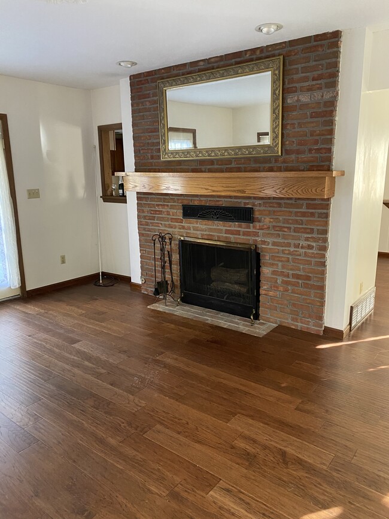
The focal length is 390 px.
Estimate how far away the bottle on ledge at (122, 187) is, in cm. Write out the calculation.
Edge pixels: (120, 176), (122, 196)
True size ≈ 25.2 cm
Apparent size = √((122 - 120)² + (196 - 176)²) = 20 px
Distance = focal length · true size / apparent size = 390 · 25.2 / 20 = 491.4 cm
